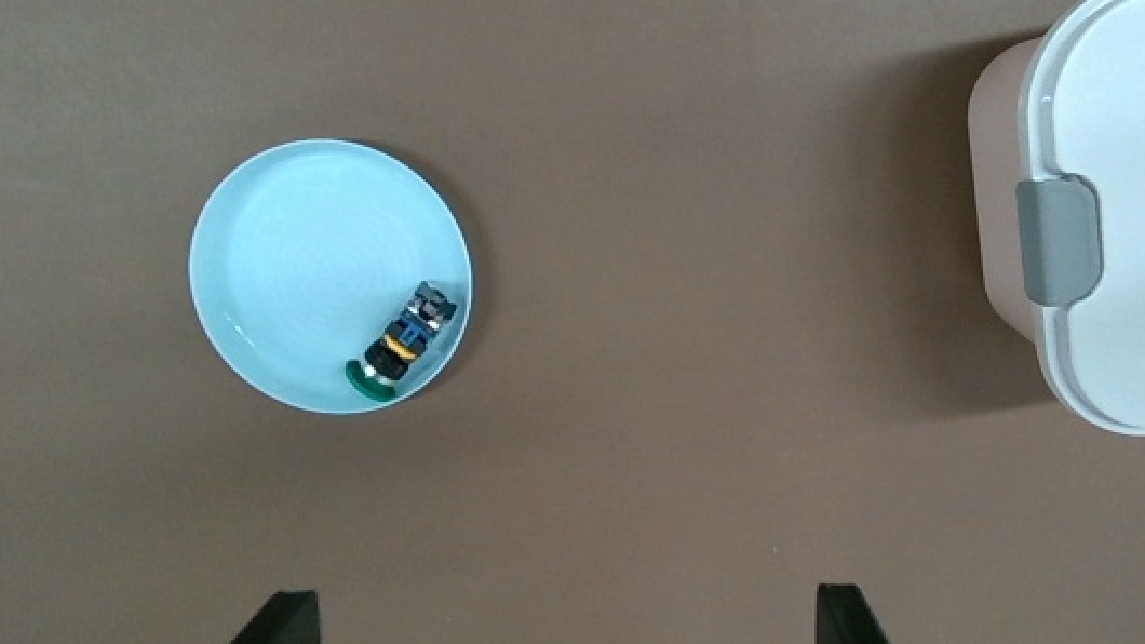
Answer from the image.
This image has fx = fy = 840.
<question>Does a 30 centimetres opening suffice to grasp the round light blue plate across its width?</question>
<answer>yes</answer>
